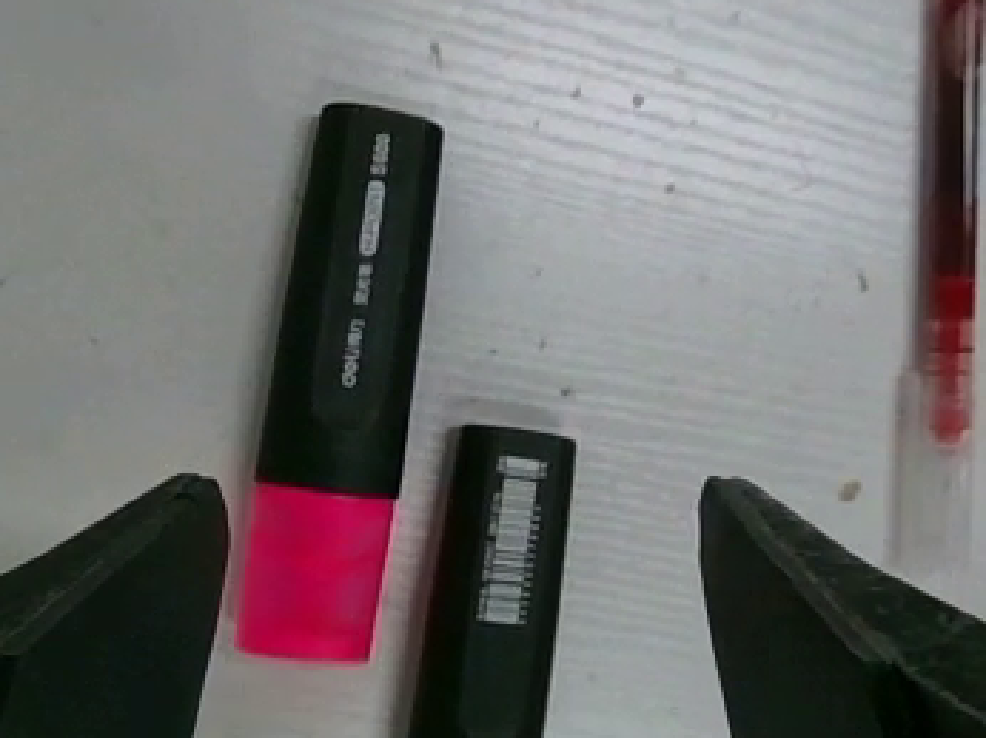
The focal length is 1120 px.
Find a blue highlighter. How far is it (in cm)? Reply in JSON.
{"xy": [477, 690], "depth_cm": 21.6}
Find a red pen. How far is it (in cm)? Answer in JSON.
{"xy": [953, 192], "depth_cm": 25.0}
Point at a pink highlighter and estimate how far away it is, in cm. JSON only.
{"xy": [340, 377], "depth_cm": 20.7}
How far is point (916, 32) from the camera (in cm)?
25.0
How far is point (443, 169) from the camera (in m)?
0.224
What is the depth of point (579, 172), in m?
0.231
